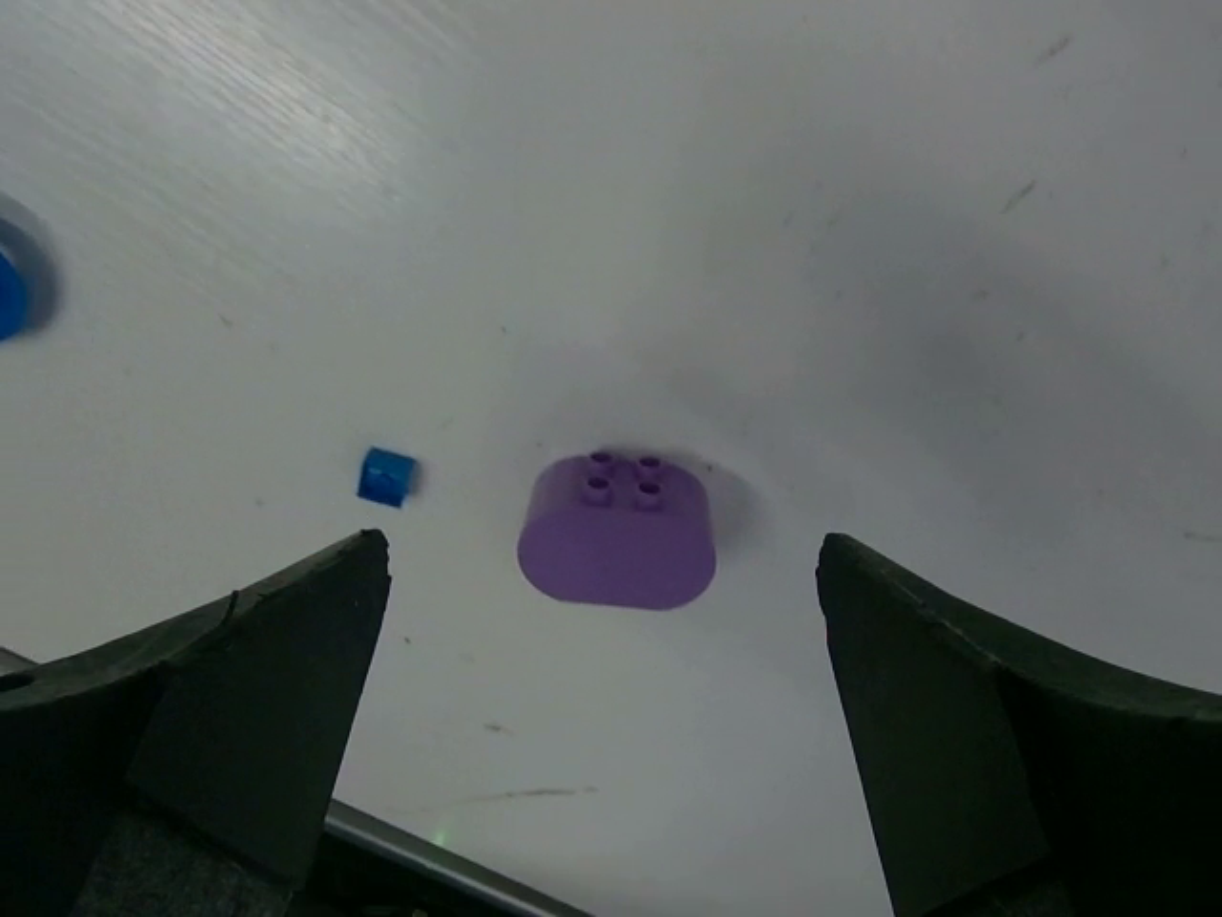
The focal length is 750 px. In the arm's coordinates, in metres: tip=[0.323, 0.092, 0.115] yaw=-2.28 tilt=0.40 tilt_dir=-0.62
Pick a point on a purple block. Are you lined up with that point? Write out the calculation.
Purple block: pixel (617, 533)
Spot straight below the gripper: (625, 365)
Gap right in the image ~ -0.002 m
Gap up in the image ~ -0.044 m
Image right, in the arm's axes = (cos(yaw), sin(yaw)) = (cos(-2.28), sin(-2.28)) = (-0.651, -0.759)
Image up, in the arm's axes = (-sin(yaw), cos(yaw)) = (0.759, -0.651)
Move = gap right * image right + gap up * image up = -0.002 * (-0.651, -0.759) + (-0.044) * (0.759, -0.651) = (-0.032, 0.030) m
New position = tip + move = (0.323, 0.092) + (-0.032, 0.030) = (0.291, 0.122) m
Distance to move = sqrt((-0.032)**2 + 0.030**2) = 0.044 m
Lined up (within 0.02 m)? 0.044 >= 0.02, so no
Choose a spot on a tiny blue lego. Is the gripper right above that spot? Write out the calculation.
Tiny blue lego: pixel (384, 486)
Spot straight below the gripper: (625, 365)
Gap right in the image ~ -0.083 m
Gap up in the image ~ -0.041 m
Image right, in the arm's axes = (cos(yaw), sin(yaw)) = (cos(-2.28), sin(-2.28)) = (-0.651, -0.759)
Image up, in the arm's axes = (-sin(yaw), cos(yaw)) = (0.759, -0.651)
Move = gap right * image right + gap up * image up = -0.083 * (-0.651, -0.759) + (-0.041) * (0.759, -0.651) = (0.023, 0.090) m
New position = tip + move = (0.323, 0.092) + (0.023, 0.090) = (0.346, 0.182) m
Distance to move = sqrt(0.023**2 + 0.090**2) = 0.093 m
Lined up (within 0.02 m)? 0.093 >= 0.02, so no
